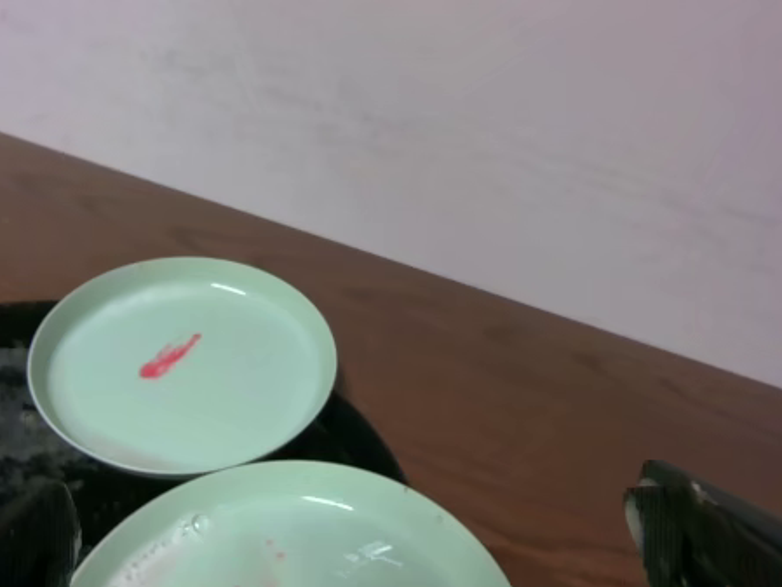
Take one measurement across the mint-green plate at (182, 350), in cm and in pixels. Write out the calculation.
True size ≈ 18.3 cm
Edge pixels: (28, 367), (335, 367)
Apparent size = 335 - 28 = 307 px
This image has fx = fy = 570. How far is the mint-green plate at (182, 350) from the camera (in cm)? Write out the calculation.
Depth = focal length * true size / apparent size = 570 * 18.3 / 307 = 34.0 cm
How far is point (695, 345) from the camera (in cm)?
58.4
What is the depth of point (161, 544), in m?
0.258
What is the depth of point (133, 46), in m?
0.618
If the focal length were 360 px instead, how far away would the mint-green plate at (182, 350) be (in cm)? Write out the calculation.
Depth = focal length * true size / apparent size = 360 * 18.3 / 307 = 21.5 cm
